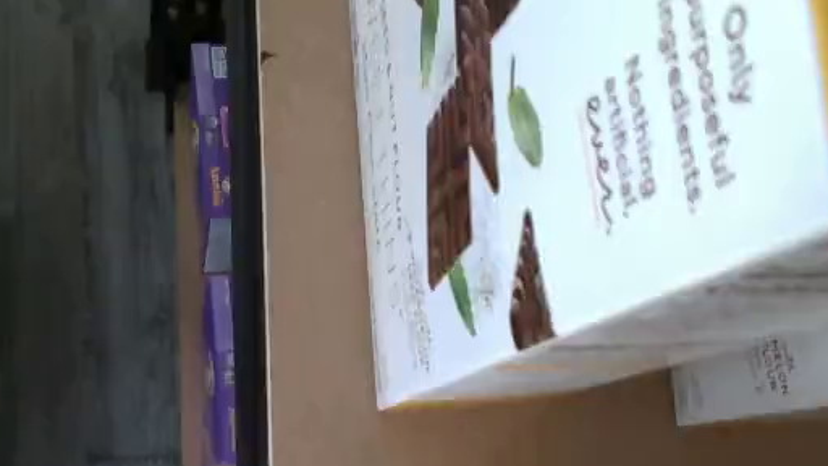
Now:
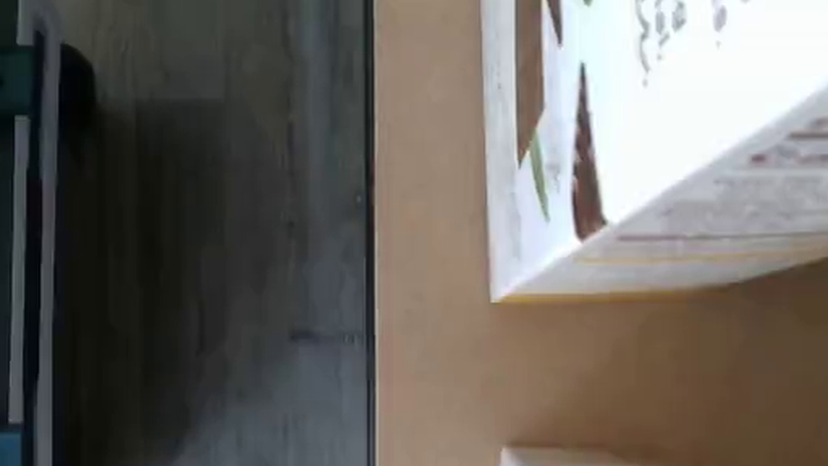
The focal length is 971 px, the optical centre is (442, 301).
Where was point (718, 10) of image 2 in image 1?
[691, 188]
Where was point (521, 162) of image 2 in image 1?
[435, 285]
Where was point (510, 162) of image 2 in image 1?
[416, 284]
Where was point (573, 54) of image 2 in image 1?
[513, 202]
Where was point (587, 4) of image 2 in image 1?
[534, 166]
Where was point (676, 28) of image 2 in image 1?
[645, 195]
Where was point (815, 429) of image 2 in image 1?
out of view
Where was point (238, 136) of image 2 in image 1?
[31, 253]
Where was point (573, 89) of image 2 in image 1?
[515, 230]
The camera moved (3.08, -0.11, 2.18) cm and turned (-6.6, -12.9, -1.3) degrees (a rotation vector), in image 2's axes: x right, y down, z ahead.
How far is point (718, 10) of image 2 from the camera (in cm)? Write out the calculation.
Match in image 1: (691, 188)
Lens distortion: small
Corrected for the turn = (691, 188) rotated by (6.6, 12.9, 1.3) degrees = (956, 65)
Shift in x = 956 - 718 = 238 px
Pixels from centre = 956 - 442 = 514 px
Depth = (focal length * move right - pixels from centre * move ahead) / shift = (971 * 3.08 - 514 * 2.18) / 238 = (2990.68 - 1120.52) / 238 = 1870.16 / 238 = 7.9 cm
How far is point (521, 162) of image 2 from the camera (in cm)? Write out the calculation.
Match in image 1: (435, 285)
Lens distortion: small
Corrected for the turn = (435, 285) rotated by (6.6, 12.9, 1.3) degrees = (660, 173)
Shift in x = 660 - 521 = 139 px
Pixels from centre = 660 - 442 = 218 px
Depth = (focal length * move right - pixels from centre * move ahead) / shift = (971 * 3.08 - 218 * 2.18) / 139 = (2990.68 - 475.24) / 139 = 2515.44 / 139 = 18.1 cm
